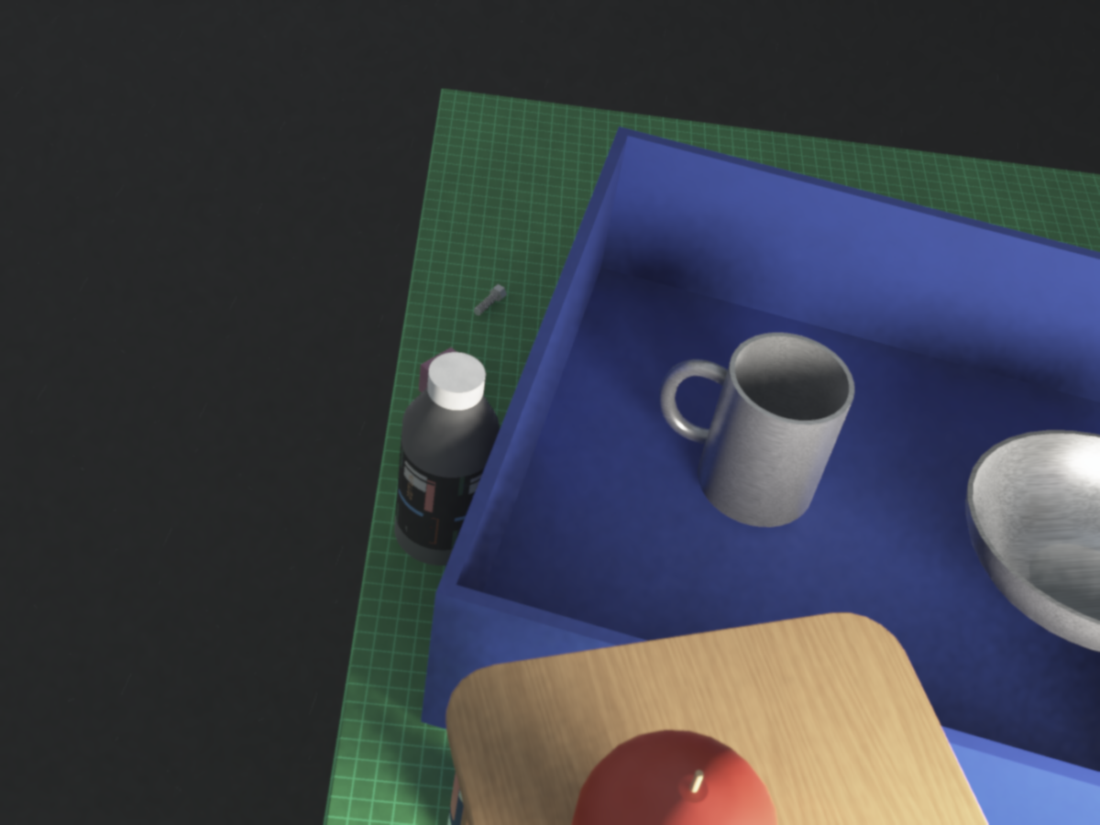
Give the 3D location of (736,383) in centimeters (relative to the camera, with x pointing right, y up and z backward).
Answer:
(10.9, 1.7, -84.9)

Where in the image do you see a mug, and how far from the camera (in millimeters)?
[757, 444], 853 millimeters

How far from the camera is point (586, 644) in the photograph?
69.5cm

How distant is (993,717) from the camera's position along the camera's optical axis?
32.65 inches

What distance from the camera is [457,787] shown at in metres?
0.701

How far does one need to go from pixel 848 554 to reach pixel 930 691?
0.101m

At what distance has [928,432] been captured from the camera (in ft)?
3.204

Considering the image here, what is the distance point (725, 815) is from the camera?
479 millimetres

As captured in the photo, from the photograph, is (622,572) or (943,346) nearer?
(622,572)

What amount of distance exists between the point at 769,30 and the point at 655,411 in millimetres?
2058

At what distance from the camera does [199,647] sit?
5.752 ft

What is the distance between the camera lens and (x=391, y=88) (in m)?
2.561

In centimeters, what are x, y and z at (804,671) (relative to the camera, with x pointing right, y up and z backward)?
(10.5, -10.6, -59.8)

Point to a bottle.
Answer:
(443,456)

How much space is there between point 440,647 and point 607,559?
0.557ft

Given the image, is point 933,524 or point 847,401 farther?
point 933,524

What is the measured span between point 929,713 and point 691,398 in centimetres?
40.5

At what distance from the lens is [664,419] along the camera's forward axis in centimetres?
95.4

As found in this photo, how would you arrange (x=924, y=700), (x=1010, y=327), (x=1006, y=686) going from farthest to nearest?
(x=1010, y=327) > (x=1006, y=686) > (x=924, y=700)
